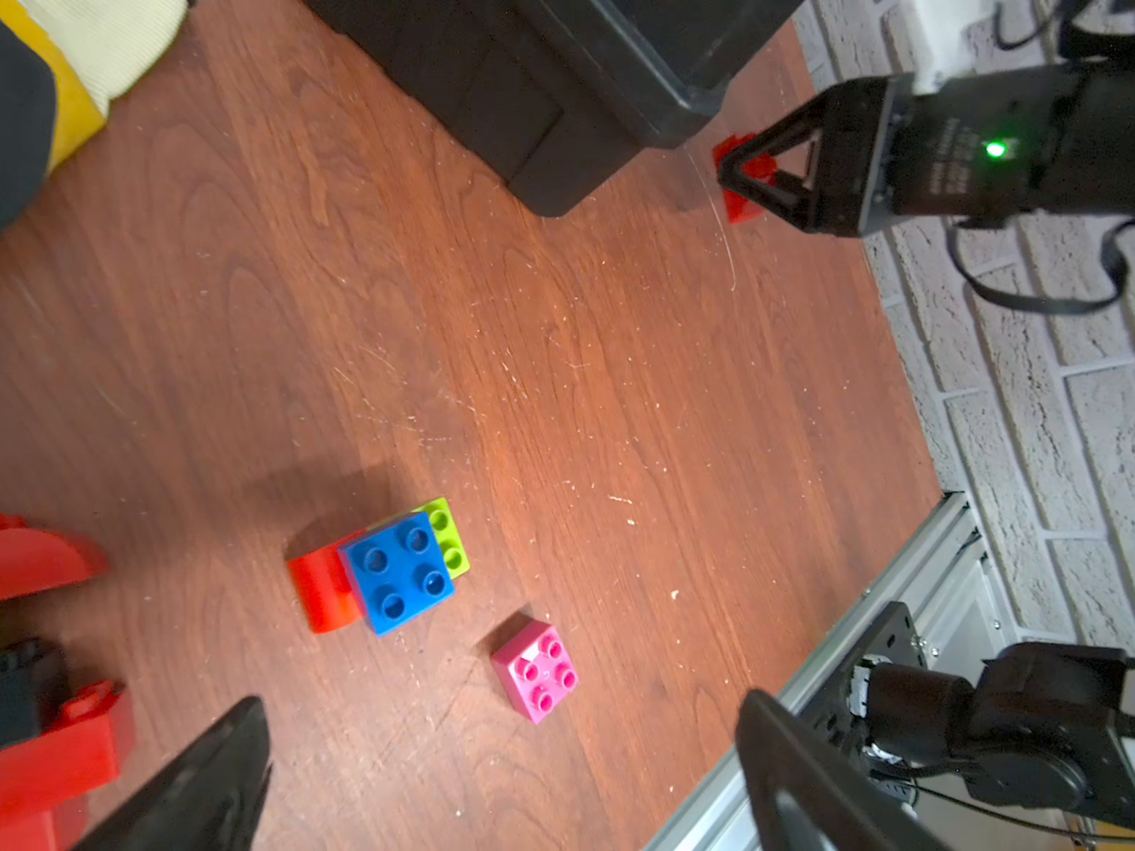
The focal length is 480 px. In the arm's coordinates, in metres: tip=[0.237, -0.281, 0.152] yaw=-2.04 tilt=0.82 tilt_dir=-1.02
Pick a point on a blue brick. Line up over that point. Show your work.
Blue brick: at (398, 571)
Where the gripper would land: (391, 636)
Offset right in the image ≈ 0.001 m
Offset up in the image ≈ 0.021 m
Image right, in the arm's axes = (cos(yaw), sin(yaw)) = (cos(-2.04), sin(-2.04)) = (-0.452, -0.892)
Image up, in the arm's axes = (-sin(yaw), cos(yaw)) = (0.892, -0.452)
Move = offset right × image right + offset up × image up = 0.001 × (-0.452, -0.892) + 0.021 × (0.892, -0.452) = (0.018, -0.010) m
Target = tip + move = (0.237, -0.281) + (0.018, -0.010) = (0.255, -0.291) m
Distance to move = √(0.018² + (-0.010)²) = 0.021 m
Lined up before the move (within 0.02 m)? 0.021 ≥ 0.02, so no
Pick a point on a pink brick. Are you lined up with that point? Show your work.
Pink brick: at (535, 670)
Where the gripper would land: (391, 636)
Offset right in the image ≈ 0.084 m
Offset up in the image ≈ -0.028 m
Image right, in the arm's axes = (cos(yaw), sin(yaw)) = (cos(-2.04), sin(-2.04)) = (-0.452, -0.892)
Image up, in the arm's axes = (-sin(yaw), cos(yaw)) = (0.892, -0.452)
Move = offset right × image right + offset up × image up = 0.084 × (-0.452, -0.892) + (-0.028) × (0.892, -0.452) = (-0.063, -0.062) m
Target = tip + move = (0.237, -0.281) + (-0.063, -0.062) = (0.174, -0.343) m
Distance to move = √((-0.063)² + (-0.062)²) = 0.088 m
Lined up (within 0.02 m)? 0.088 ≥ 0.02, so no
